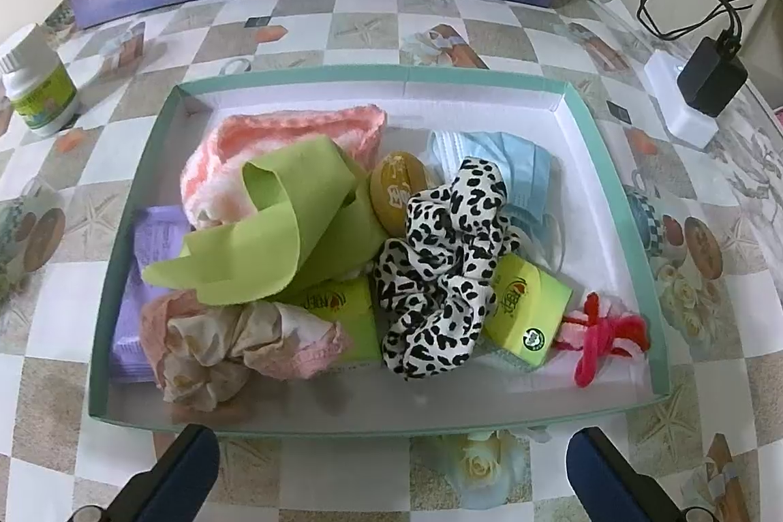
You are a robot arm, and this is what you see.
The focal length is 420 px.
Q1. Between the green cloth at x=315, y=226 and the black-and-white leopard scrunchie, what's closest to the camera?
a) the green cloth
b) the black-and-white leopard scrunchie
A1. a) the green cloth

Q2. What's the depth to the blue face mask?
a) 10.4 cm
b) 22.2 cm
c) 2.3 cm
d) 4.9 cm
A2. b) 22.2 cm

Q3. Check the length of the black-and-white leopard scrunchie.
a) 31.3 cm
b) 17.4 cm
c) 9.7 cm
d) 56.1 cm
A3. c) 9.7 cm

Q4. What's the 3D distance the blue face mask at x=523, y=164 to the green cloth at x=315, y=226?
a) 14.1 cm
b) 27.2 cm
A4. a) 14.1 cm

